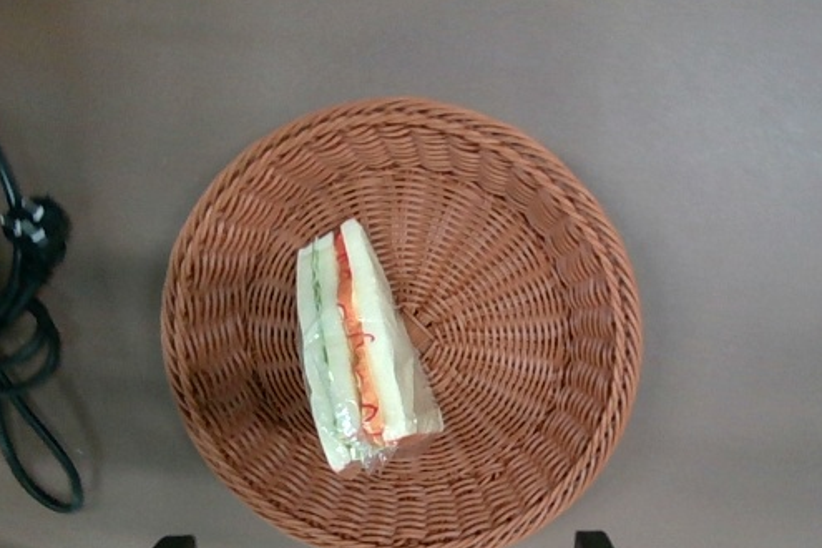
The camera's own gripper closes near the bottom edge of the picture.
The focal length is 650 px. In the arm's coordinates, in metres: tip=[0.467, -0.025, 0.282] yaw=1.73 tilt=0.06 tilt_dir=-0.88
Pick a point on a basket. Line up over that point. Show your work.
Basket: pixel (513, 322)
Where the gripper would land: (468, 332)
Offset right in the image ~ 0.030 m
Offset up in the image ~ 0.005 m
Image right, in the arm's axes = (cos(yaw), sin(yaw)) = (cos(1.73), sin(1.73)) = (-0.159, 0.987)
Image up, in the arm's axes = (-sin(yaw), cos(yaw)) = (-0.987, -0.159)
Move = offset right * image right + offset up * image up = 0.030 * (-0.159, 0.987) + 0.005 * (-0.987, -0.159) = (-0.010, 0.029) m
Target = tip + move = (0.467, -0.025) + (-0.010, 0.029) = (0.457, 0.004) m
Length of the move = sqrt((-0.010)**2 + 0.029**2) = 0.031 m
Lined up already (within 0.02 m)? 0.031 >= 0.02, so no
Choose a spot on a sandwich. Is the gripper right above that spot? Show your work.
Sandwich: pixel (357, 347)
Where the gripper would land: (468, 332)
Offset right in the image ~ -0.057 m
Offset up in the image ~ 0.006 m, after correcting for the viewing angle (in raw pixels, the point is below the landing spot)
Image right, in the arm's axes = (cos(yaw), sin(yaw)) = (cos(1.73), sin(1.73)) = (-0.159, 0.987)
Image up, in the arm's axes = (-sin(yaw), cos(yaw)) = (-0.987, -0.159)
Move = offset right * image right + offset up * image up = -0.057 * (-0.159, 0.987) + 0.006 * (-0.987, -0.159) = (0.003, -0.057) m
Target = tip + move = (0.467, -0.025) + (0.003, -0.057) = (0.470, -0.082) m
Length of the move = sqrt(0.003**2 + (-0.057)**2) = 0.057 m
Lined up (within 0.02 m)? 0.057 >= 0.02, so no
